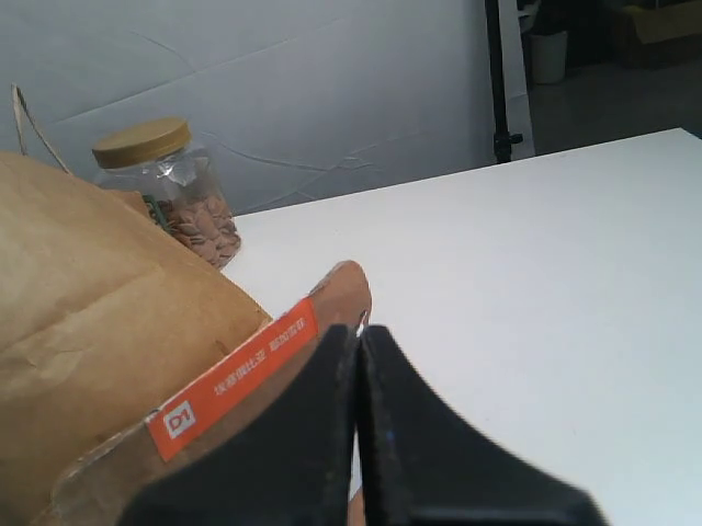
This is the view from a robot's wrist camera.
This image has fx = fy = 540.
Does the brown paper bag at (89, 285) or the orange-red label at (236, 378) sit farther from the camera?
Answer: The brown paper bag
